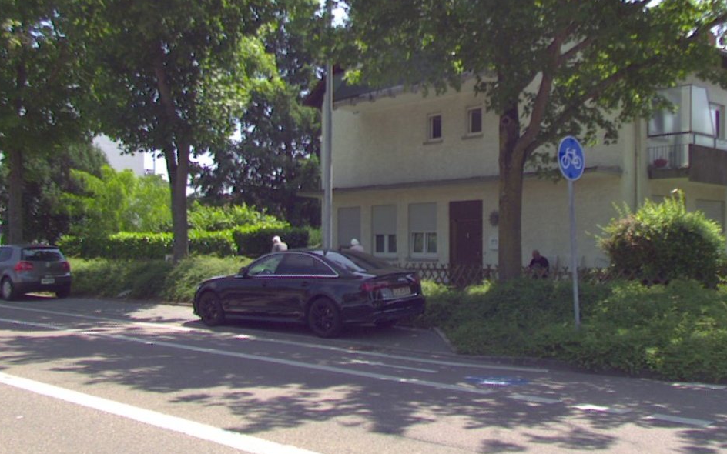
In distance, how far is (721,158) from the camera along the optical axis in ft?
65.3

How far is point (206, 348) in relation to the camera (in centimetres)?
1135

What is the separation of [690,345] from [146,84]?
584 inches

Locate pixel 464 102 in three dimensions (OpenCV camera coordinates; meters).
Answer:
(2.98, -3.59, 22.99)

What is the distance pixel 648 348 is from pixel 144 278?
1404cm

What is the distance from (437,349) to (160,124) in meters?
10.6

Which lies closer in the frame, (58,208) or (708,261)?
(708,261)

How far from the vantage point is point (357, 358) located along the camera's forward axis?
10.7 metres

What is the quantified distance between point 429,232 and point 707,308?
14150 mm

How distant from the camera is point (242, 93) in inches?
805

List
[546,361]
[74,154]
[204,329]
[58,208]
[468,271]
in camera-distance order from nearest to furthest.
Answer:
[546,361]
[204,329]
[468,271]
[58,208]
[74,154]

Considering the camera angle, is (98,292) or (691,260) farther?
(98,292)

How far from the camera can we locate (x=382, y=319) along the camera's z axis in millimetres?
12418

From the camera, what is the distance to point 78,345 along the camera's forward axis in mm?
11235

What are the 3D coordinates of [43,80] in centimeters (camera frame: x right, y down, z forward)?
(-1137, -507, 2711)

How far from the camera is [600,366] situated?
9.72m

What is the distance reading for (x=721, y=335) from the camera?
9.70 metres

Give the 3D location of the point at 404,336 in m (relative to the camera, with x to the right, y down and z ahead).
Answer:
(0.68, 1.78, 12.83)

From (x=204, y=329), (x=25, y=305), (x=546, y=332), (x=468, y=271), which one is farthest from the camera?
(x=25, y=305)

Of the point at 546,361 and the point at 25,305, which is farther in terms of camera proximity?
the point at 25,305

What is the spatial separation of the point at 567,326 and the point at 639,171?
9307 mm

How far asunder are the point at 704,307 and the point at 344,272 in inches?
215

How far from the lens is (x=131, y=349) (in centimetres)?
1086
